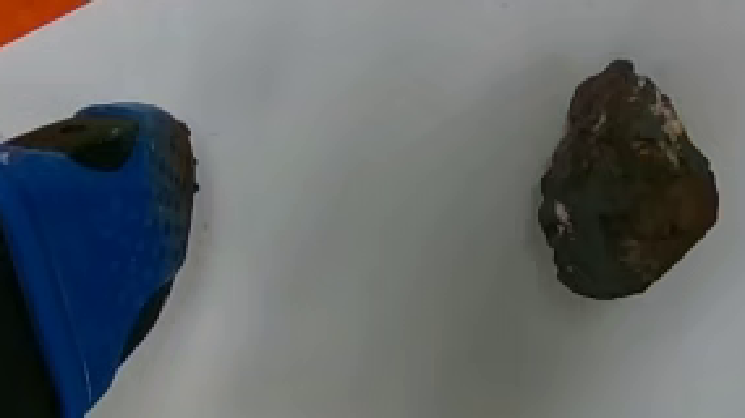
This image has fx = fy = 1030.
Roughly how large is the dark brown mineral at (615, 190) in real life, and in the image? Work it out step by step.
Physical span ≈ 2.3 cm
Endpoints: (567, 111), (665, 272)
Span in pixels = √((665 - 567)² + (272 - 111)²) = 188 px
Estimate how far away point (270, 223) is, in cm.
13.2
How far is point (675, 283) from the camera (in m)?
0.142
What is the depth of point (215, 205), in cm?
13.1
